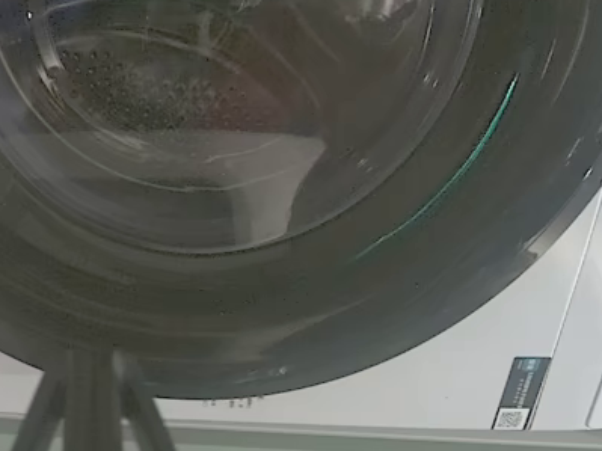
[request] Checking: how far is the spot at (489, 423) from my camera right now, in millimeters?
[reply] Approx. 600 millimeters
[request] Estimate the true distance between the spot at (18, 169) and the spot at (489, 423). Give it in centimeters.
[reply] Approx. 40.1 centimeters
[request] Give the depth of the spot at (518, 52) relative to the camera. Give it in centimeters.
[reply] Approx. 45.2 centimeters
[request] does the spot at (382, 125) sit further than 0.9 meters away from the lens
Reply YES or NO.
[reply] NO
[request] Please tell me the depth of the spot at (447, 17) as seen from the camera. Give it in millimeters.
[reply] Approx. 472 millimeters
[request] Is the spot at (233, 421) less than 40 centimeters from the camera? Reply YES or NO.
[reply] NO
